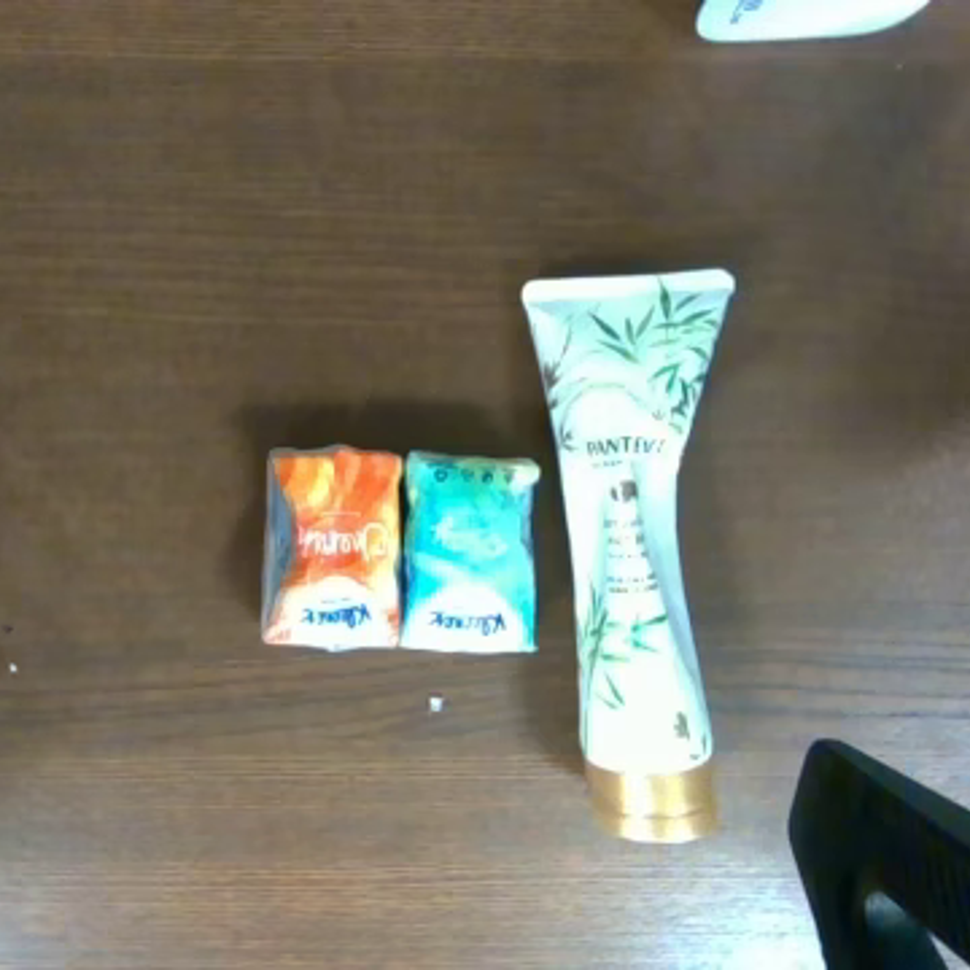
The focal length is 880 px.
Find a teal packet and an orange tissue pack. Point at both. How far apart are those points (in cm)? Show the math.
Teal packet: pixel (470, 494), depth ≈ 32.5 cm
Orange tissue pack: pixel (332, 515), depth ≈ 32.7 cm
Offset in the image plane ≈ 5.2 cm
Depth offset = 32.7 - 32.5 = 0.2 cm
Straight-line distance = sqrt(offset in the image plane^2 + depth offset^2) = sqrt(5.2^2 + 0.2^2) = 5.2 cm
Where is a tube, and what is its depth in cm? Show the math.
Location: (626, 327)
Opposite edges: (628, 278), (663, 842)
Size in the image = sqrt((663 - 628)^2 + (842 - 278)^2) = 565 px
Actual size ≈ 21.0 cm
Distance = focal length * actual size / size in the image = 880 * 21.0 / 565 = 32.7 cm
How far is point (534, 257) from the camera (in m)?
0.354
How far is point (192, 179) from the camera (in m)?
0.348
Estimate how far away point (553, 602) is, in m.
0.361
